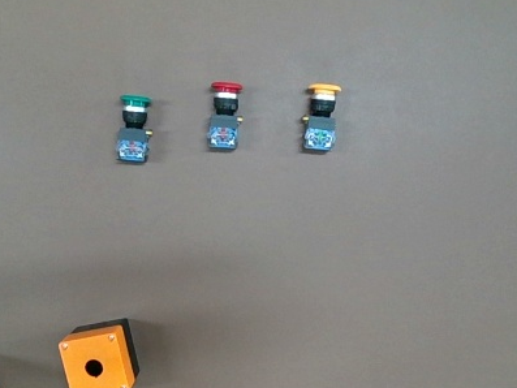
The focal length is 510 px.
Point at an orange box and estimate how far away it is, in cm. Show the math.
Location: (98, 353)
Edge pixels: (64, 368), (134, 353)
Size in pixels = sqrt((134 - 64)**2 + (368 - 353)**2) = 72 px
True size ~ 8.5 cm
Depth = focal length * true size / size in pixels = 510 * 8.5 / 72 = 60.2 cm
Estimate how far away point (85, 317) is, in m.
0.663
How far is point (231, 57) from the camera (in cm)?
61.6
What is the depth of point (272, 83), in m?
0.620
